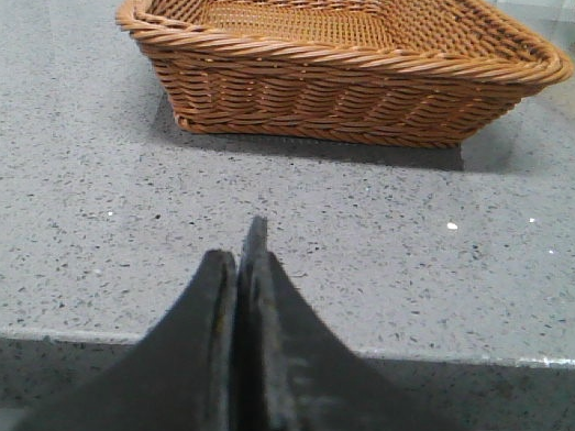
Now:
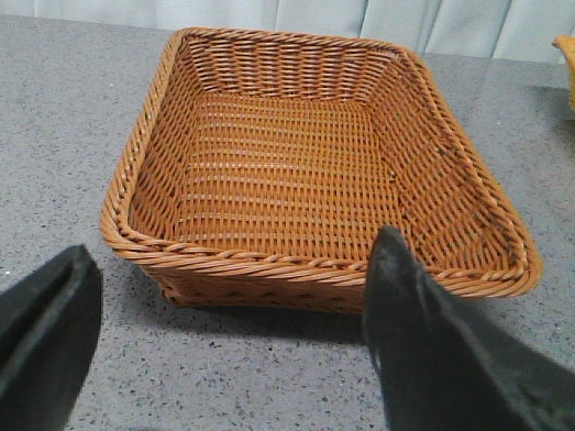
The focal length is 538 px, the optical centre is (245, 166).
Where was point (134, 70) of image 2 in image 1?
out of view
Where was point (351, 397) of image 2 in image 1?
[378, 197]
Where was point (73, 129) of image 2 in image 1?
[81, 23]
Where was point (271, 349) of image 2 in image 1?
[292, 164]
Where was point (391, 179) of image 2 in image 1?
hidden
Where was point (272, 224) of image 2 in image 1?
hidden
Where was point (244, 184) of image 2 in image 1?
hidden
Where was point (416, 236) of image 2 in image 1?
hidden
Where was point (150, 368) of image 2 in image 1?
[168, 170]
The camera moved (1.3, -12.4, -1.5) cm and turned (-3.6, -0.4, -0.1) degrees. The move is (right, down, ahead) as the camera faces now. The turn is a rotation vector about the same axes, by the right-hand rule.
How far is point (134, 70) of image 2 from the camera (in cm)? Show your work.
Same point in image 1: out of view, so can't triangulate
Depth ≈ 60.4 cm
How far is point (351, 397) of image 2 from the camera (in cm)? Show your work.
Same point in image 1: (378, 197)
Lens distortion: small
Without the rotation = (378, 197) rotated by (3.6, 0.4, 0.1) degrees = (382, 163)
Parallax in y = 163 - 397 = -234 px
Pixels from centre = 163 - 166 = -3 px
Depth = (focal length × move down - pixels from centre × move ahead) / parallax = (538 × (-12.4) - (-3) × (-1.5)) / (-234) = (-6671.2 - 4.5) / (-234) = -6675.7 / (-234) = 28.5 cm
